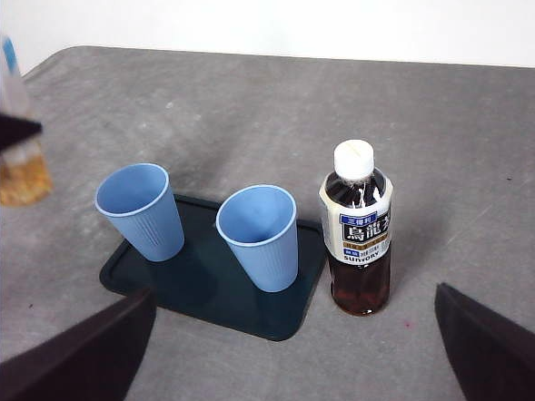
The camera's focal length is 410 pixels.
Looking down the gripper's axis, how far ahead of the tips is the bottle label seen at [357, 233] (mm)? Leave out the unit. 203
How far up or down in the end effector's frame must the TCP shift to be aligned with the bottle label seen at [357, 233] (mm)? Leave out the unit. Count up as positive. -77
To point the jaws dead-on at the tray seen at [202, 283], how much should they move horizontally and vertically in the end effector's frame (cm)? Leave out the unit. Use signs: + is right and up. -11.2, -20.0
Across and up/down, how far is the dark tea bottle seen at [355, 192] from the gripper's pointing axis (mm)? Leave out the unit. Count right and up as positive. 47, -39
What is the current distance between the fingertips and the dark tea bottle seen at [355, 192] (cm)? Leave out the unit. 20.9
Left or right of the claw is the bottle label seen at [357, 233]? right
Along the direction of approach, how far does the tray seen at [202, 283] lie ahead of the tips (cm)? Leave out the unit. 32.0
